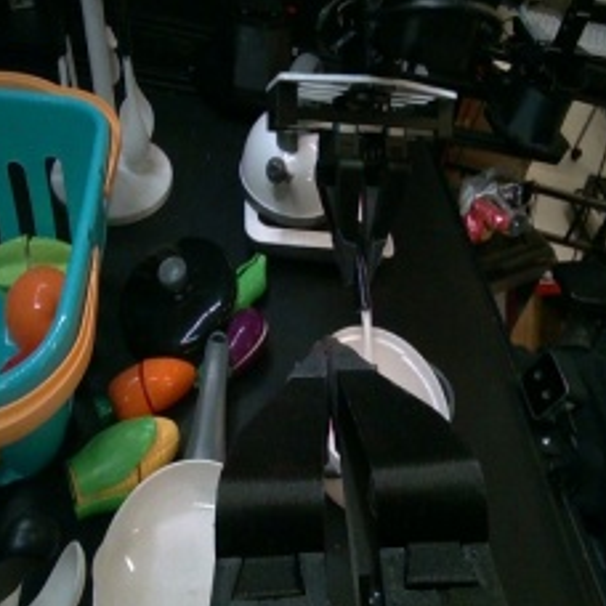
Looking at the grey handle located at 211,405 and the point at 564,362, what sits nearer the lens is the grey handle located at 211,405.
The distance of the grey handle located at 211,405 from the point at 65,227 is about 20.6cm.
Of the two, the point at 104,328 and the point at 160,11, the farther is the point at 160,11.
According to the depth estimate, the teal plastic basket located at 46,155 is 36.4cm from the camera.
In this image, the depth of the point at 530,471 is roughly 39.0cm.
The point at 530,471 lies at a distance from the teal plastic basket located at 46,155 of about 49.2cm.
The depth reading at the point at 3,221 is 38.3cm.
